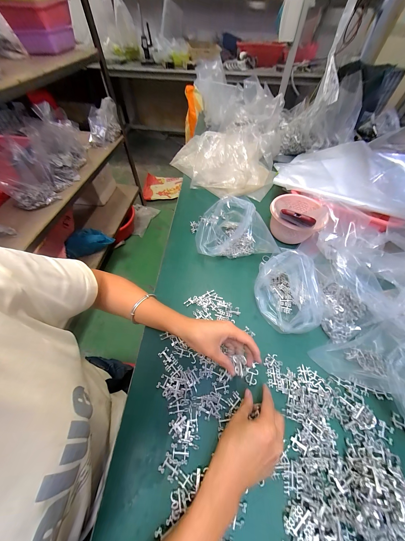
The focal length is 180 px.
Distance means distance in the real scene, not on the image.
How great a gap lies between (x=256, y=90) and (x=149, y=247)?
1142mm

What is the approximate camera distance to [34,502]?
148 mm

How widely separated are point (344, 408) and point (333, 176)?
579 mm

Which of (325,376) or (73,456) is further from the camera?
(325,376)

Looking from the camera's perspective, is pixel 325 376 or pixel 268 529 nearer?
pixel 268 529

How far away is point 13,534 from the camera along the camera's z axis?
0.136 metres

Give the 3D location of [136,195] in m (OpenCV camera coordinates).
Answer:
(-0.567, -0.638, 1.556)

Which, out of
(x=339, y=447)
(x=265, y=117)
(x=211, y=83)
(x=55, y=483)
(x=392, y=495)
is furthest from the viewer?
(x=211, y=83)

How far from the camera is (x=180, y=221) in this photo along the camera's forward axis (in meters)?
0.669

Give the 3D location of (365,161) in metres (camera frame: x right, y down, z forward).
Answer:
(0.477, -0.321, 0.546)

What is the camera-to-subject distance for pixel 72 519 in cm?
21.1

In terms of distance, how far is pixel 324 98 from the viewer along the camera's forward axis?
1.502ft

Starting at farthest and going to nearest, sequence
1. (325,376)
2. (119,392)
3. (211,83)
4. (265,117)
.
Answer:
1. (211,83)
2. (265,117)
3. (119,392)
4. (325,376)

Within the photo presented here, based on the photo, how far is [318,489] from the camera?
25.8 centimetres

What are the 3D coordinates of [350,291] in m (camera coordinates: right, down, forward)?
(0.329, 0.047, 0.413)

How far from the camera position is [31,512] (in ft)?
0.478

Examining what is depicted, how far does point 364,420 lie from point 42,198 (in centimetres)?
122.4

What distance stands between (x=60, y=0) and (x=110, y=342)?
1.702 meters

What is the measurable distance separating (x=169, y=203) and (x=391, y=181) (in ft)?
5.093

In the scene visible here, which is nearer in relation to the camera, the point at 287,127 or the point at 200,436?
the point at 200,436

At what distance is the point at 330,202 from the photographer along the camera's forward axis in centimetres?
50.2

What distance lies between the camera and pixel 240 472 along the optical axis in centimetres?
20.6

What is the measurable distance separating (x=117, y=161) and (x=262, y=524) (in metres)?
2.697
